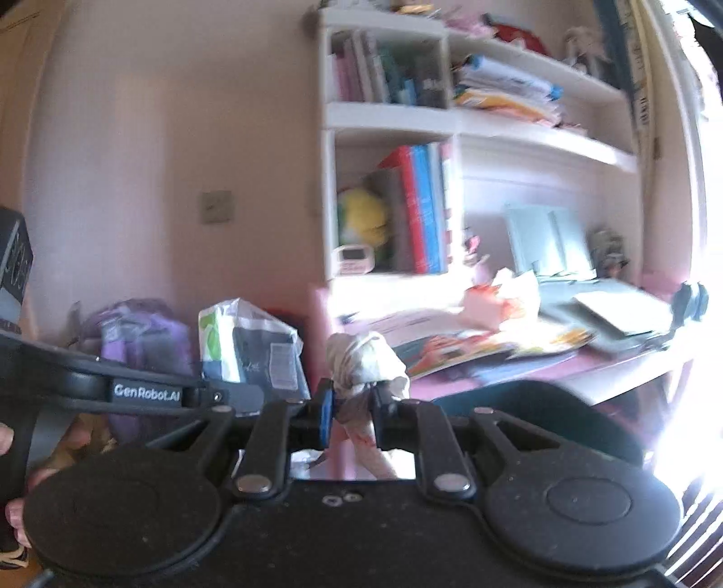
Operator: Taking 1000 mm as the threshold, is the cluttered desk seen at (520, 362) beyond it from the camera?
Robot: nope
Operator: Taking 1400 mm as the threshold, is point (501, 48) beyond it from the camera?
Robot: nope
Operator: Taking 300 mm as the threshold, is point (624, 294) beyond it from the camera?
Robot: yep
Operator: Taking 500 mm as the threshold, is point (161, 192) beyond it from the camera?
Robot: yep
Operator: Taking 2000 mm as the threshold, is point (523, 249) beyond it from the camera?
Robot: nope
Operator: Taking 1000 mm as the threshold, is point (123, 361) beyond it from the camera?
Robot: nope
